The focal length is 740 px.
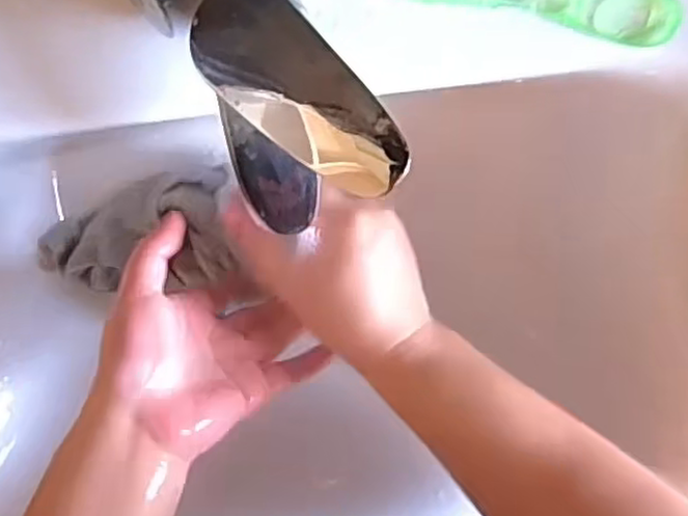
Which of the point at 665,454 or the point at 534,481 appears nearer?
the point at 534,481

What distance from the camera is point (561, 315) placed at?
19.89 inches

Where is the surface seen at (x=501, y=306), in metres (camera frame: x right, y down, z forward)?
(0.101, 0.031, 0.498)

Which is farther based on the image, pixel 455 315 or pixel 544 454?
pixel 455 315

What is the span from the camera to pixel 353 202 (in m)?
0.402

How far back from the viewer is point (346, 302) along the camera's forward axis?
405 millimetres

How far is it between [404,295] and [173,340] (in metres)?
0.131

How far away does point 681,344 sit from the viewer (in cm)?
50.0

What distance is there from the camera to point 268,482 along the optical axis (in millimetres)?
462

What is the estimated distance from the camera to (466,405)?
1.305ft

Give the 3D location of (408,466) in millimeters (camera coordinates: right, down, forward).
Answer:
(39, 134, 492)

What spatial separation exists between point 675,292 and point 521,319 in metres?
0.096

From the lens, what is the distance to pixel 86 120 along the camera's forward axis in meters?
0.413

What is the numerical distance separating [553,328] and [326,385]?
155 mm

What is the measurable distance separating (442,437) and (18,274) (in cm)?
29.3

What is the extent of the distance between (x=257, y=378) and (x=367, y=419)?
0.298ft

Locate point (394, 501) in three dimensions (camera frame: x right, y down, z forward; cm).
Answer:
(3.0, 15.5, 48.9)

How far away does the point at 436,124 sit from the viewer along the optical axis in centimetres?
45.9

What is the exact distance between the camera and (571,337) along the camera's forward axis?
0.507 m

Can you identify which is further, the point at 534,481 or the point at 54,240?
the point at 54,240
